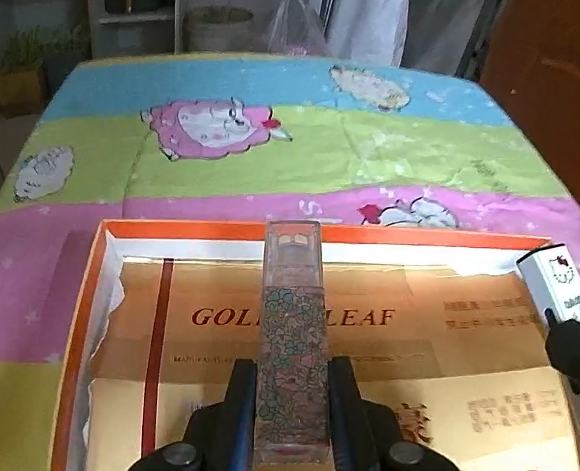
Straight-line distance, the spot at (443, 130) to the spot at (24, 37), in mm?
1814 mm
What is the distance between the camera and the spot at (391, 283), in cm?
26.3 cm
